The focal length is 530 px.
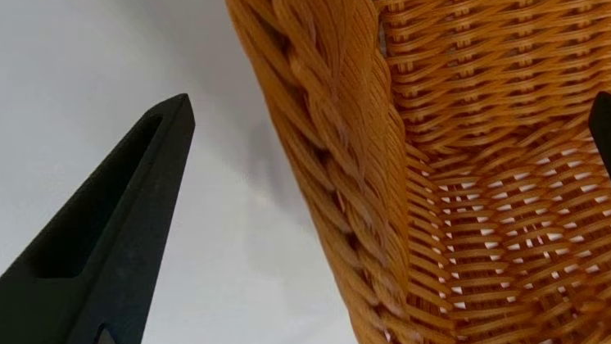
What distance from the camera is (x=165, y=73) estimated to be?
18.7 cm

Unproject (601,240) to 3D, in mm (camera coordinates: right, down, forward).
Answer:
(106, 25, 181)

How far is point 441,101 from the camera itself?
20.0 centimetres

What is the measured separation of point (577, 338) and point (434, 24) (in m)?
0.12

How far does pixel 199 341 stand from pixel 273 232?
7.3cm

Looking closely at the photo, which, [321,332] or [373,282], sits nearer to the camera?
[373,282]

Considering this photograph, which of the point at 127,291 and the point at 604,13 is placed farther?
the point at 604,13

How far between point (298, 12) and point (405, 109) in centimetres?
11.4

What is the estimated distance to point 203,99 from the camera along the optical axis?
0.20 metres

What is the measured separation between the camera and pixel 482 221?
0.648ft

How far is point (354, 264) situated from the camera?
0.428 feet

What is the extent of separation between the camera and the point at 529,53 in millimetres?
193

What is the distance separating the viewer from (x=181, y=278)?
0.791 ft

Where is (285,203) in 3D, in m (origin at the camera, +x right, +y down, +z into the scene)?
(-0.008, 0.013, 0.226)

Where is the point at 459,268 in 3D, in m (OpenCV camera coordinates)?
(0.055, 0.034, 0.187)

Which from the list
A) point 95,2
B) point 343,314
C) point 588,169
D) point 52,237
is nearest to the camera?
point 52,237

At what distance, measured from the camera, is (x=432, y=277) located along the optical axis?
0.18 m

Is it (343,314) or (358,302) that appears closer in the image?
(358,302)

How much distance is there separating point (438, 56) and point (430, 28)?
1.2 centimetres

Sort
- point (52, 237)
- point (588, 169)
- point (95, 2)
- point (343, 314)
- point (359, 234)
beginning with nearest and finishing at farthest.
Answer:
point (52, 237) → point (359, 234) → point (95, 2) → point (588, 169) → point (343, 314)

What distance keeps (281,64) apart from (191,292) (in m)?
0.17

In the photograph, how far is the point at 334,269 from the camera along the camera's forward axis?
0.13m

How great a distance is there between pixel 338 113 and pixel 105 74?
107mm
